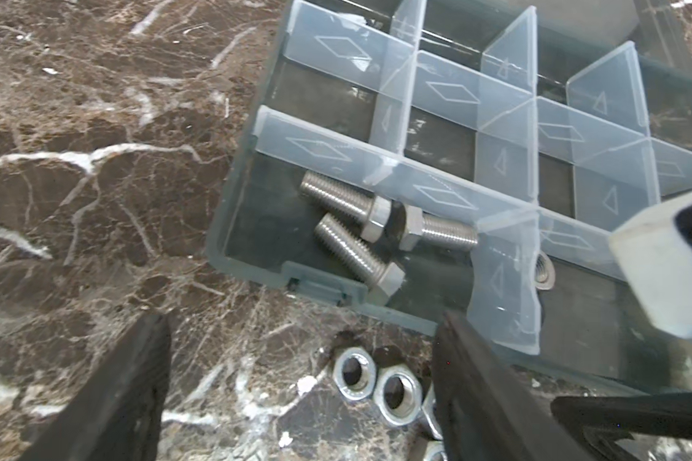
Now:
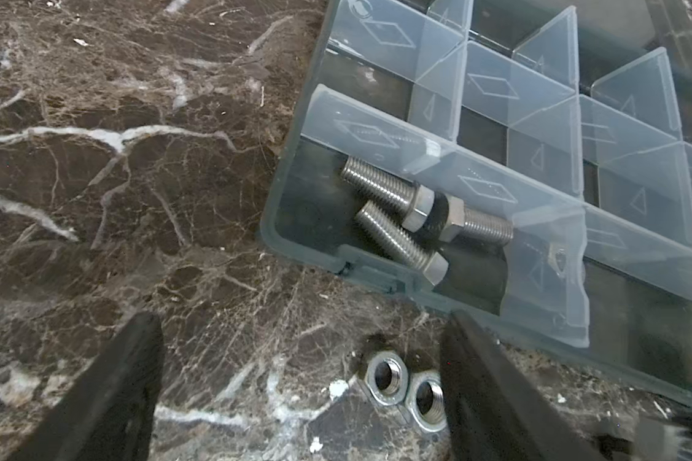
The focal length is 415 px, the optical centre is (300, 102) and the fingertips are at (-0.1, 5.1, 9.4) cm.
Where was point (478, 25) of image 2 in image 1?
[442, 30]
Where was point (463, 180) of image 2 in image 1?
[420, 189]
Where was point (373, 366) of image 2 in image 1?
[340, 362]
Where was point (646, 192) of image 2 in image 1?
[617, 190]
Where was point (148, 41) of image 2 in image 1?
[115, 64]
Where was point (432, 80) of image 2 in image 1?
[392, 90]
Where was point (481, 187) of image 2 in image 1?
[438, 195]
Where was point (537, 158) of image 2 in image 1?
[500, 162]
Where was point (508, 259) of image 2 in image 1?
[474, 265]
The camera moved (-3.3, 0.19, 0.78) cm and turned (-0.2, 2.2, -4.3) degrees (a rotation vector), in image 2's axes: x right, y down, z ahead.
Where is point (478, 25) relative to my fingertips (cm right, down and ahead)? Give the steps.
In image 1: (442, 30)
Lens distortion: small
Corrected for the turn = (442, 30) rotated by (0.2, -2.2, 4.3) degrees = (429, 40)
Disparity in x = 429 − 478 = -49 px
Pixels from centre = 429 − 300 = 129 px
Depth = (focal length × move right − pixels from centre × move ahead) / disparity = (415 × (-3.3) − 129 × 0.78) / (-49) = (-1369.5 − 100.62) / (-49) = -1470.12 / (-49) = 30.0 cm
Right of the camera ≈ 12.9 cm
Down from the camera ≈ -5.2 cm
From the fingertips = (right, down, depth) − fingertips = (12.9, -5.2, 30.0) − (-0.1, 5.1, 9.4) = (13.0, -10.3, 20.6) cm
Would the fingertips close on that exact spot? no
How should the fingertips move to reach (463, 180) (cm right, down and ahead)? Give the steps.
In image 1: (420, 189)
Lens distortion: small
Corrected for the turn = (420, 189) rotated by (0.2, -2.2, 4.3) degrees = (396, 195)
Disparity in x = 396 − 463 = -67 px
Pixels from centre = 396 − 300 = 96 px
Depth = (focal length × move right − pixels from centre × move ahead) / disparity = (415 × (-3.3) − 96 × 0.78) / (-67) = (-1369.5 − 74.88) / (-67) = -1444.38 / (-67) = 21.6 cm
Right of the camera ≈ 8.5 cm
Down from the camera ≈ 3.8 cm
From the fingertips = (right, down, depth) − fingertips = (8.5, 3.8, 21.6) − (-0.1, 5.1, 9.4) = (8.6, -1.3, 12.2) cm
Would the fingertips close on that exact spot? no
